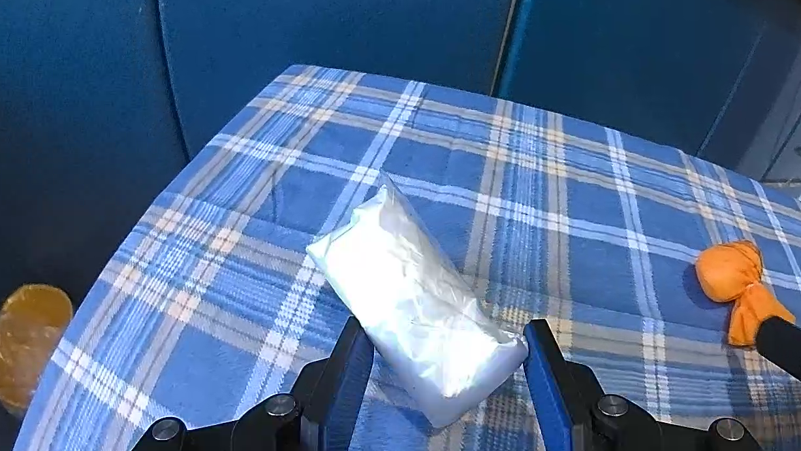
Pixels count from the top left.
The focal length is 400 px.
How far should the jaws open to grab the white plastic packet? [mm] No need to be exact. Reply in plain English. Edge to edge, the white plastic packet spans 32 millimeters.
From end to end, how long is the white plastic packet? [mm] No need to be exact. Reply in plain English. Tip to tip, the white plastic packet measures about 65 millimeters.
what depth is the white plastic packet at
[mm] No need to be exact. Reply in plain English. The white plastic packet appears at a camera distance of 111 millimeters.
